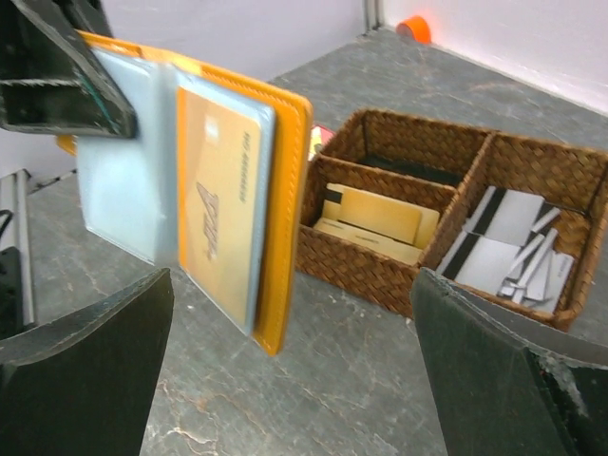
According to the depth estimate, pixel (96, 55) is 0.185m from the camera.
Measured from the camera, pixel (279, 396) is 0.348m away.
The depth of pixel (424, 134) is 0.455m.
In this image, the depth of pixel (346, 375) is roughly 0.350m.
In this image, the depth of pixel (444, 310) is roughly 0.116m.
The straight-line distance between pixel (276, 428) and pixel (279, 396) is 0.026m.
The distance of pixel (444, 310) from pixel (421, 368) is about 0.251m.
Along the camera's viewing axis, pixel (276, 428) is 0.331m out.
